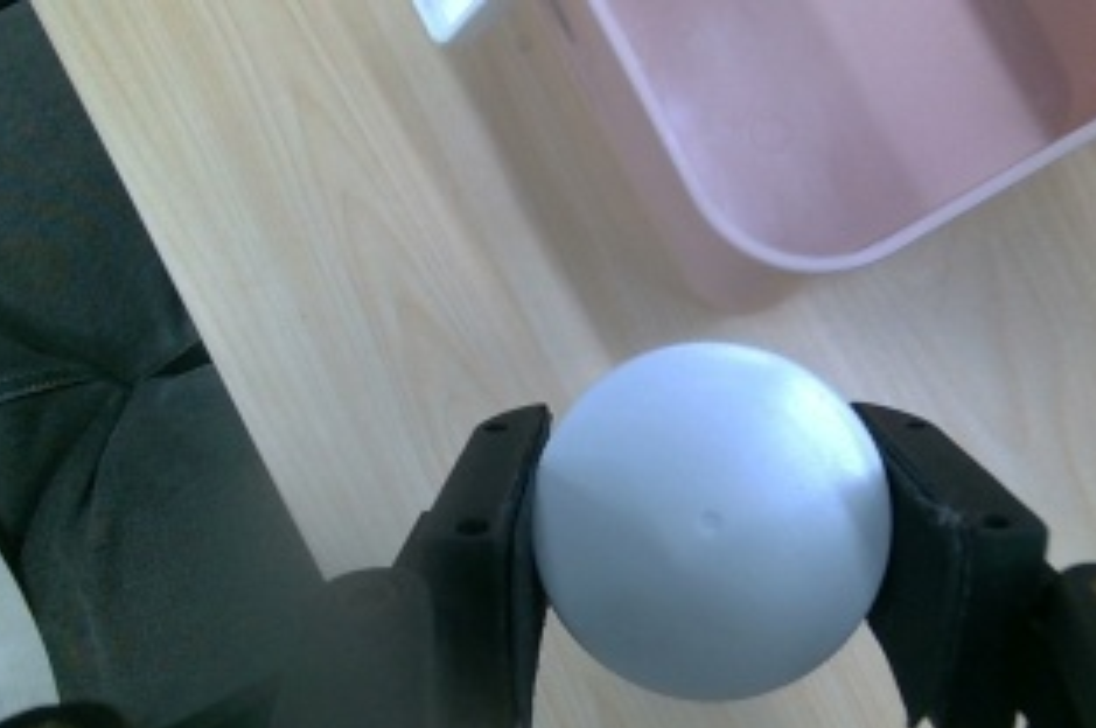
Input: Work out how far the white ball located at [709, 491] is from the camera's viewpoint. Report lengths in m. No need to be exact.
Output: 0.08 m
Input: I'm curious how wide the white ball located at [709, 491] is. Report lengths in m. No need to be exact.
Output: 0.04 m
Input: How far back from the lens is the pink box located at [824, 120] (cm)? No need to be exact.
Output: 26 cm
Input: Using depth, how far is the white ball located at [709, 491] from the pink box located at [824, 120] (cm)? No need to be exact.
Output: 22 cm
